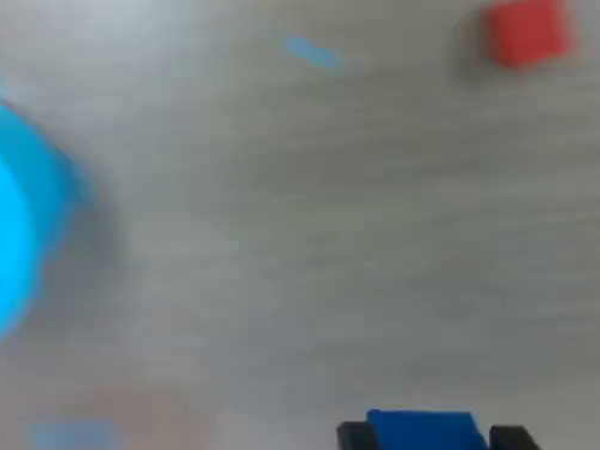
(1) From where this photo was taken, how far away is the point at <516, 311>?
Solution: The point at <516, 311> sits about 0.361 metres away.
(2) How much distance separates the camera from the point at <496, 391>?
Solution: Roughly 0.372 metres.
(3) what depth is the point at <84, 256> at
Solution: Roughly 0.355 metres.
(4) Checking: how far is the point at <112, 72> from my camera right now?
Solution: Depth: 0.331 metres.
